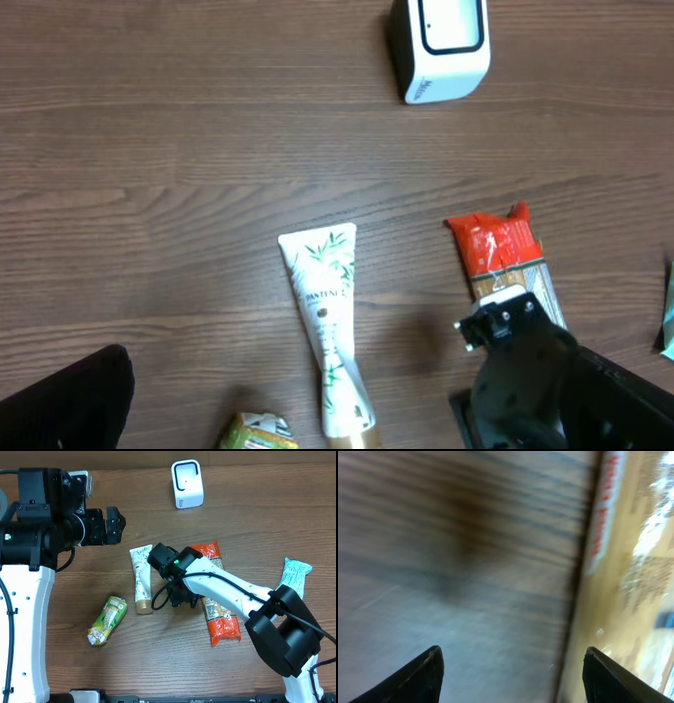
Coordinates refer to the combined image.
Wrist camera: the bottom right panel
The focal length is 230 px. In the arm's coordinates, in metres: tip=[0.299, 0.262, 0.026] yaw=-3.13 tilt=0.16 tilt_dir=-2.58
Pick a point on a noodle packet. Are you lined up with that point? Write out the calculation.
Noodle packet: pixel (640, 556)
Going straight down, the gripper lands at: (504, 616)
Gap right in the image ~ 0.072 m
Gap up in the image ~ 0.034 m
Image right, in the arm's axes = (cos(yaw), sin(yaw)) = (cos(-3.13), sin(-3.13)) = (-1.000, -0.012)
Image up, in the arm's axes = (-sin(yaw), cos(yaw)) = (0.012, -1.000)
Move = gap right * image right + gap up * image up = 0.072 * (-1.000, -0.012) + 0.034 * (0.012, -1.000) = (-0.072, -0.035) m
New position = tip + move = (0.299, 0.262) + (-0.072, -0.035) = (0.227, 0.227) m
Length of the move = sqrt((-0.072)**2 + (-0.035)**2) = 0.080 m
Lined up (within 0.02 m)? 0.080 >= 0.02, so no
